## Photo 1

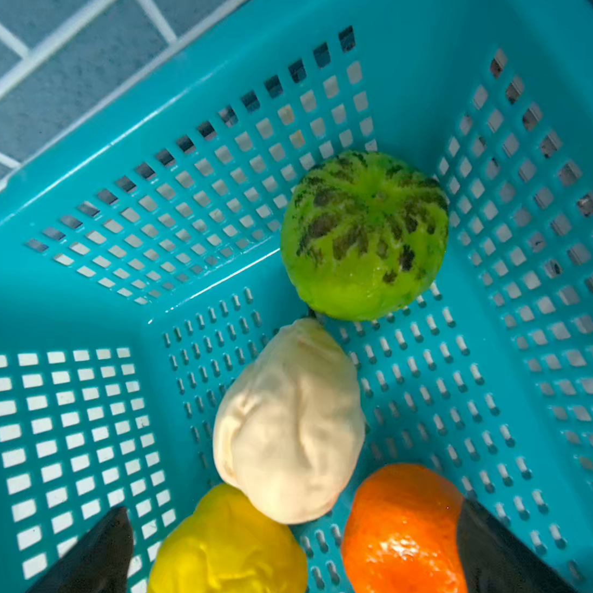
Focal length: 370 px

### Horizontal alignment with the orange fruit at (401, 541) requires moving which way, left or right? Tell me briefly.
Looks like right.

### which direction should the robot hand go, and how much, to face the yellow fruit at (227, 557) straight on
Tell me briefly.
2cm left and 7cm down.

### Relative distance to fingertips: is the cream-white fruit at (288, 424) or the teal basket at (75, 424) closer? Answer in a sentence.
That's the cream-white fruit.

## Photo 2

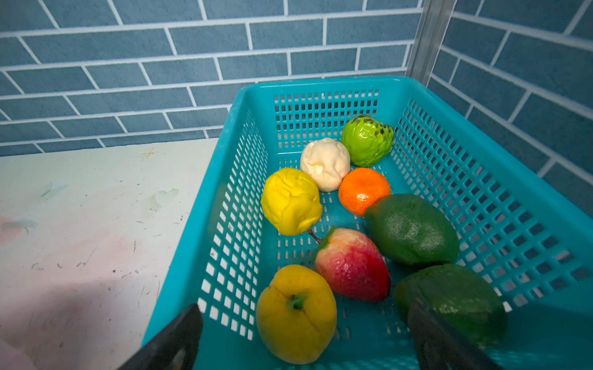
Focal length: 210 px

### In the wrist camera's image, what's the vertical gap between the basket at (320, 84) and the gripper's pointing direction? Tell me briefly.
8cm up relative to the gripper axis.

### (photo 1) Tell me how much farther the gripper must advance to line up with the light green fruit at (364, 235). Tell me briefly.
8cm or so.

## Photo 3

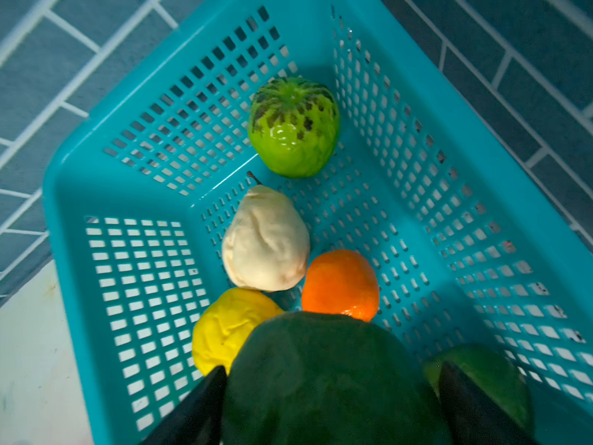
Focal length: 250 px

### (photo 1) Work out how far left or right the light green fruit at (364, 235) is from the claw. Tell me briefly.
3cm right or so.

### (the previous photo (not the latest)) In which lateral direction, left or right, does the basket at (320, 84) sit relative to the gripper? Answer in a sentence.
The answer is right.

